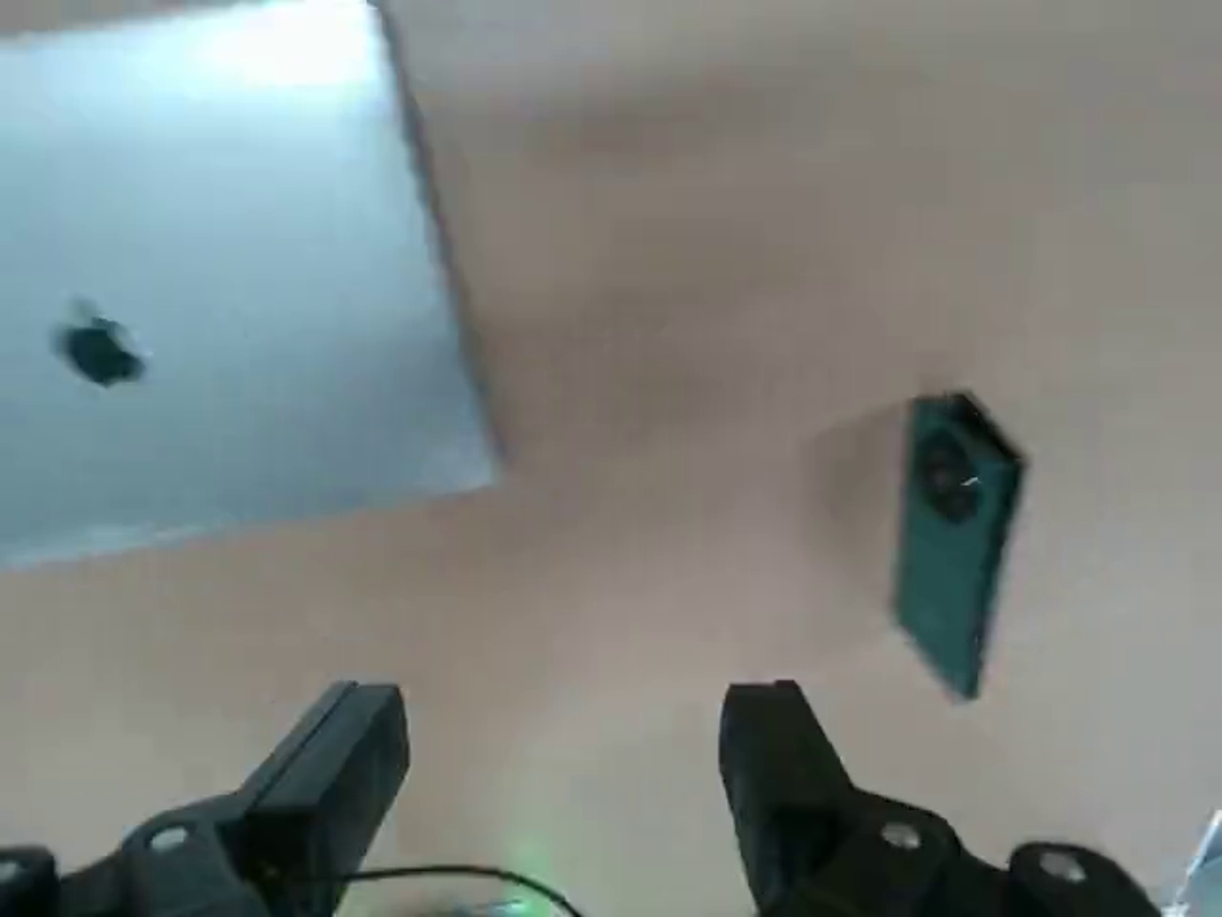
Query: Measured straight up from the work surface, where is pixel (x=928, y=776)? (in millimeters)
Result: 0
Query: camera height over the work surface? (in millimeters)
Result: 323
